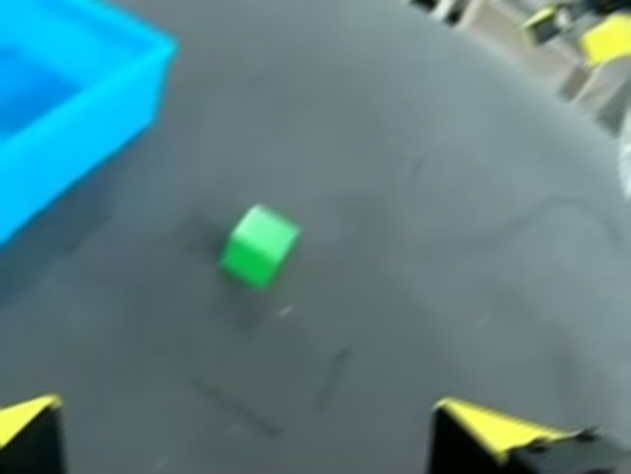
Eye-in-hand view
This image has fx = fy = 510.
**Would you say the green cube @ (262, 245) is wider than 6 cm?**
nope

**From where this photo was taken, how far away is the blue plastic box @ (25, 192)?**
It's roughly 26.0 cm from the lens.

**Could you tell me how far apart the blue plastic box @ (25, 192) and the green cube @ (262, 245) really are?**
Just about 13.5 cm.

